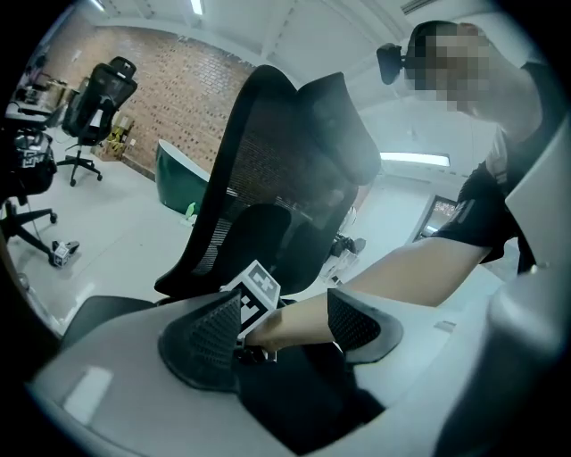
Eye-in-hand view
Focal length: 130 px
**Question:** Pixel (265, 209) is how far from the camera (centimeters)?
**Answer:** 29.3 cm or so.

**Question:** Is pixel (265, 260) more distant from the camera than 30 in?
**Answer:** Nope

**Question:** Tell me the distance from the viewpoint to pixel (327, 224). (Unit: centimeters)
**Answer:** Estimated at 45.9 cm.

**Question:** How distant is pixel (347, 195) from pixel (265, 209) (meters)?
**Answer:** About 0.341 m.

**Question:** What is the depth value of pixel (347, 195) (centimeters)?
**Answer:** That's 47.6 cm.

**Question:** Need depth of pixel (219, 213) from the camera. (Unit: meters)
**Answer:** Approximately 0.233 m.

